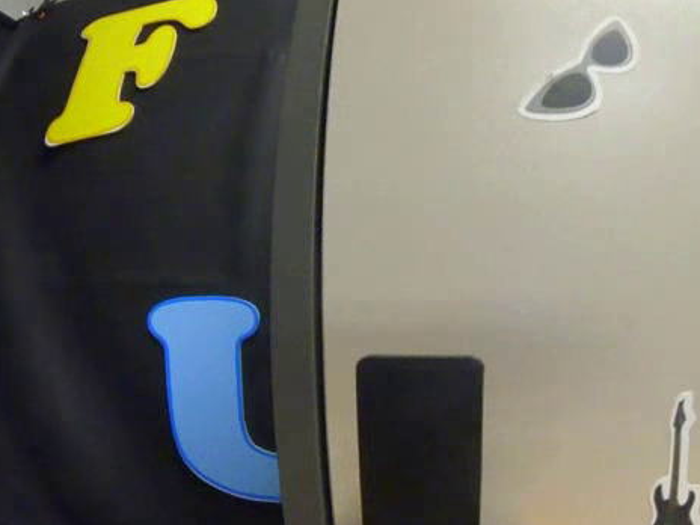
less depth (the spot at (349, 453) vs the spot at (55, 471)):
the spot at (349, 453)
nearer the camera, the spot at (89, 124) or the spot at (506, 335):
the spot at (506, 335)
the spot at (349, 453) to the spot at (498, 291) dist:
0.077 m
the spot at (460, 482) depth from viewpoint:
0.133 m
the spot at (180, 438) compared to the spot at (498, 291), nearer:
the spot at (498, 291)
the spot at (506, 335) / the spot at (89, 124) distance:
0.701 m
